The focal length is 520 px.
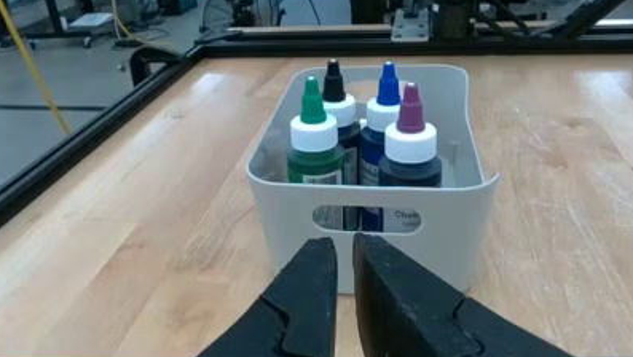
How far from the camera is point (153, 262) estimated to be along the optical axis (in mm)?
364

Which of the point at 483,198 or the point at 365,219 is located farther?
the point at 365,219

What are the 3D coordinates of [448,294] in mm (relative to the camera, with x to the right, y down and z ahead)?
(19, 17, 78)

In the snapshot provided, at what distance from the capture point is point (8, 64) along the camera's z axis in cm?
372.7

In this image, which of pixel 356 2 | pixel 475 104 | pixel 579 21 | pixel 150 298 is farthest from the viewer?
pixel 356 2

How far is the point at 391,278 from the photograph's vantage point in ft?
0.28

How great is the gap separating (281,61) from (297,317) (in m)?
0.70

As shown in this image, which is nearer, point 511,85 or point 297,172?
point 297,172

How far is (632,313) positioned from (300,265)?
286 mm

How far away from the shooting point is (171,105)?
2.036 feet

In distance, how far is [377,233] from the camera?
0.961 ft

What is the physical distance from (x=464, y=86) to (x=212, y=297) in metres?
0.25

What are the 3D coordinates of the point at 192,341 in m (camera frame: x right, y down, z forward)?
(-0.072, 0.094, 0.299)

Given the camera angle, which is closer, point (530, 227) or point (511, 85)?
point (530, 227)

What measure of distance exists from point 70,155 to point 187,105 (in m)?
0.16

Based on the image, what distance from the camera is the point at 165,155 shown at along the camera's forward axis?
50.5cm

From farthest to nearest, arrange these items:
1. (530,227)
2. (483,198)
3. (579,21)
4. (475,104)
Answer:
(579,21), (475,104), (530,227), (483,198)

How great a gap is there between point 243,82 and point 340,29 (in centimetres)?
22.5

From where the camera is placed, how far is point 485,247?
1.174ft

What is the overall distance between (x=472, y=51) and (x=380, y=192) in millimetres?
503

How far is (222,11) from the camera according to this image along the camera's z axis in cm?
332.7

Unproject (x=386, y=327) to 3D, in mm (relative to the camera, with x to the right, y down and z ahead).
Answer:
(11, 23, 83)

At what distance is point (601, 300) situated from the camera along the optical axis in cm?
31.1
